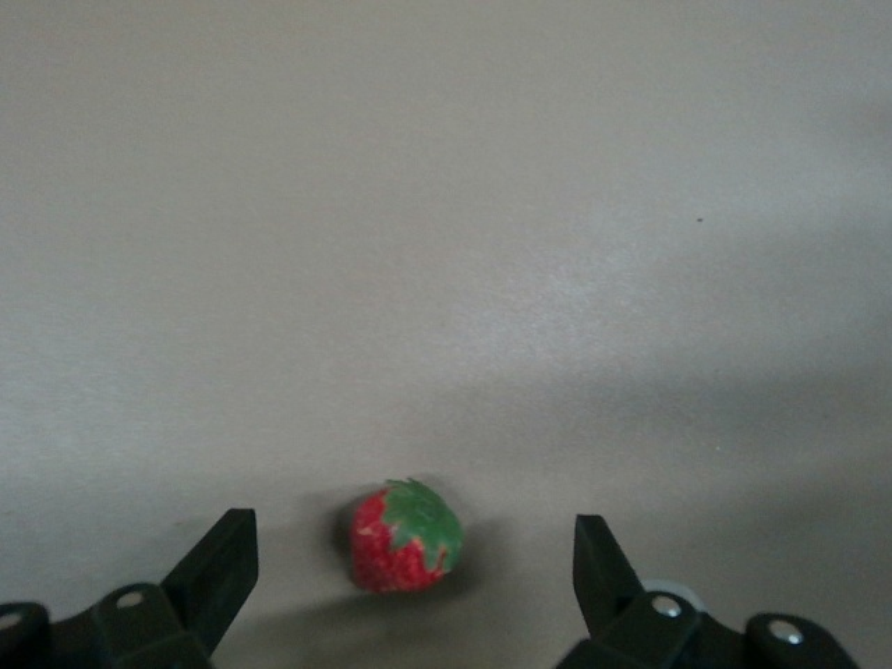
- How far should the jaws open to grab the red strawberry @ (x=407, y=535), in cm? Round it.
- ~3cm
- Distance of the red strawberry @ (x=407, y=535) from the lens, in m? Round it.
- ~0.15m
